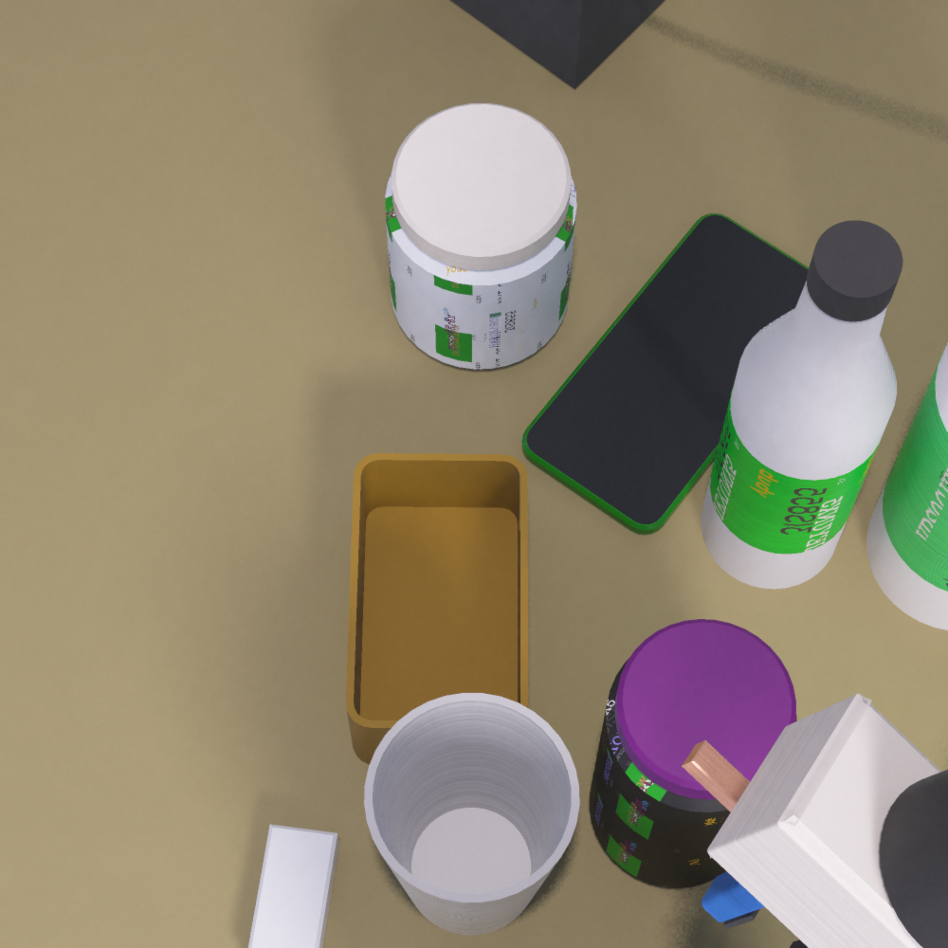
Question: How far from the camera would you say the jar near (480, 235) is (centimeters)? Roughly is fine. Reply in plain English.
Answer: 88 cm, roughly.

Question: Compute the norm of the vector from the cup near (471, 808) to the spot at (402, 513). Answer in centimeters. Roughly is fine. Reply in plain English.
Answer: Around 13 cm, point to point.

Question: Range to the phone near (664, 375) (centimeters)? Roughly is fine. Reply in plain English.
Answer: About 96 cm from the camera.

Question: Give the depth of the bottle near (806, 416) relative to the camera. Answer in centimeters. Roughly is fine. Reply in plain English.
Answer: The bottle near (806, 416) sits about 78 cm away.

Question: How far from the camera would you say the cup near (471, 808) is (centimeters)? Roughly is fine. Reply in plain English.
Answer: It's 88 cm away.

